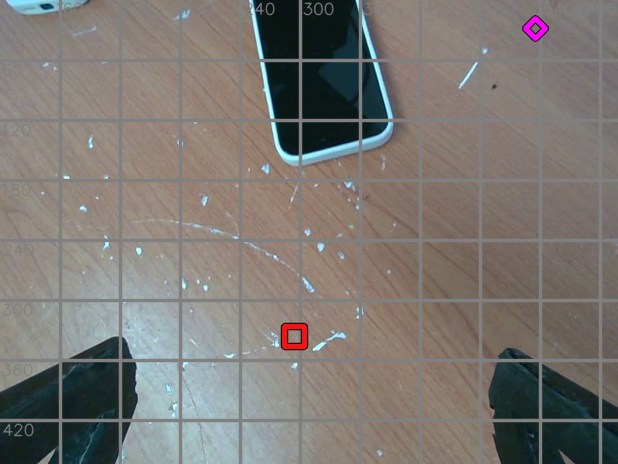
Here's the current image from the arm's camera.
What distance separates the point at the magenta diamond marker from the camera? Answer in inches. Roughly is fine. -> ~9 inches
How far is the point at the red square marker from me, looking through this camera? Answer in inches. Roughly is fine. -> ~9 inches
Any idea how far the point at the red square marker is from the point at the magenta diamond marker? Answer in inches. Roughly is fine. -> ~10 inches
